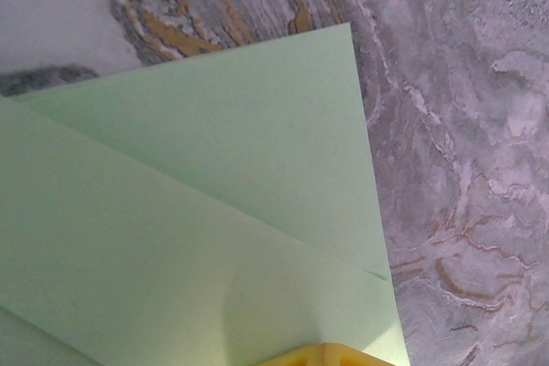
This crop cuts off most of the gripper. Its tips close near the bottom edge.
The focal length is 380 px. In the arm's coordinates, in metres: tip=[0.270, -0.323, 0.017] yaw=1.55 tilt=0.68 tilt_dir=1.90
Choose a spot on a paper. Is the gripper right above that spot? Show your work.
Paper: at (192, 235)
Spot straight below the gripper: (316, 362)
Error right in the picture ≈ -0.028 m
Error up in the picture ≈ 0.037 m
Picture right, in the arm's axes = (cos(yaw), sin(yaw)) = (cos(1.55), sin(1.55)) = (0.021, 1.000)
Picture up, in the arm's axes = (-sin(yaw), cos(yaw)) = (-1.000, 0.021)
Move = error right × picture right + error up × picture up = -0.028 × (0.021, 1.000) + 0.037 × (-1.000, 0.021) = (-0.038, -0.027) m
New position = tip + move = (0.270, -0.323) + (-0.038, -0.027) = (0.232, -0.350) m
Length of the move = √((-0.038)² + (-0.027)²) = 0.047 m
Lined up (within 0.02 m)? 0.047 ≥ 0.02, so no
